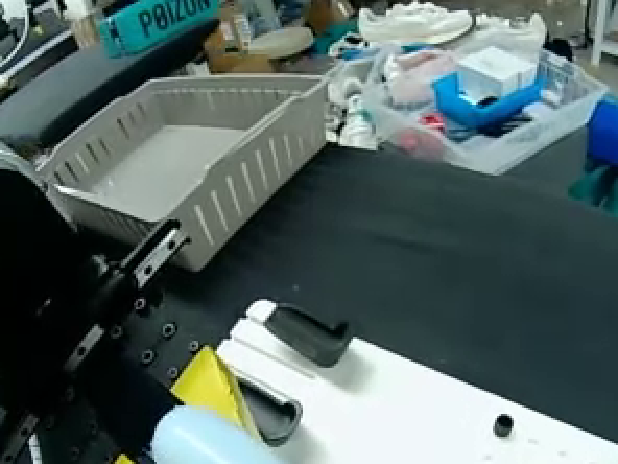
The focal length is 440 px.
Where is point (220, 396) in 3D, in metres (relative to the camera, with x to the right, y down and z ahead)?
(-0.029, 0.049, 0.127)

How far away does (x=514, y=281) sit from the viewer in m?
0.303

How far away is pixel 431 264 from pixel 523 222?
0.311ft

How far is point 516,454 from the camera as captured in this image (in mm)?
202

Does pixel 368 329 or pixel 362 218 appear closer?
pixel 368 329

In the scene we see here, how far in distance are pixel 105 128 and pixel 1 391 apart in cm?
52.9

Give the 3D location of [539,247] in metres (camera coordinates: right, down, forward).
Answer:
(0.184, 0.006, 0.322)

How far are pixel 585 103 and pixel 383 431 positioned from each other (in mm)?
633

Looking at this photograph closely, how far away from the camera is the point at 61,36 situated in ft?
9.747

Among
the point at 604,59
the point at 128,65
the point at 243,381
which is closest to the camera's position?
the point at 243,381

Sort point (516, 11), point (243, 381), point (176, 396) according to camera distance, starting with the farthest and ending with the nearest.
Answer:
point (516, 11), point (243, 381), point (176, 396)

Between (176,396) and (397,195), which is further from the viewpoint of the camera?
(397,195)

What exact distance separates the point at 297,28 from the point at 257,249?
82.98 inches

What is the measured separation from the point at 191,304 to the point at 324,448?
0.592 feet

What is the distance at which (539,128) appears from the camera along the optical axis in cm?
57.6

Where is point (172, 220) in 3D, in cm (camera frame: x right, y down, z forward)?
(-6.0, -0.7, 18.8)

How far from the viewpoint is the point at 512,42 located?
0.723 meters

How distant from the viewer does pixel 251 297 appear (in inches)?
13.78

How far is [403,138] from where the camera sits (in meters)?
0.657

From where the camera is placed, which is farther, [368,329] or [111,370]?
[368,329]

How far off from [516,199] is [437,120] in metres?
0.293

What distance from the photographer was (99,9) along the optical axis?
2.499 metres

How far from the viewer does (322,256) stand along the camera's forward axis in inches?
14.43
